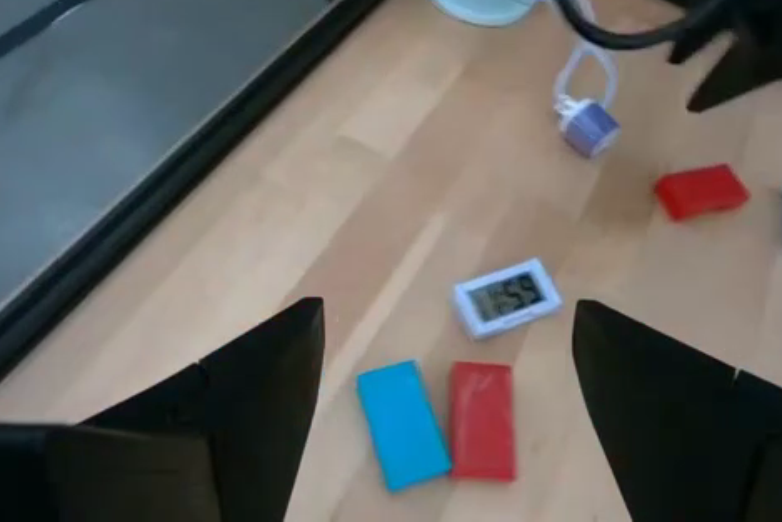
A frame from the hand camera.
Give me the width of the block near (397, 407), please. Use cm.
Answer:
approximately 3.5 cm
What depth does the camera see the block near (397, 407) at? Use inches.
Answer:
approximately 11.7 in
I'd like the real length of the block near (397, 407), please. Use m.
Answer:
approximately 0.061 m
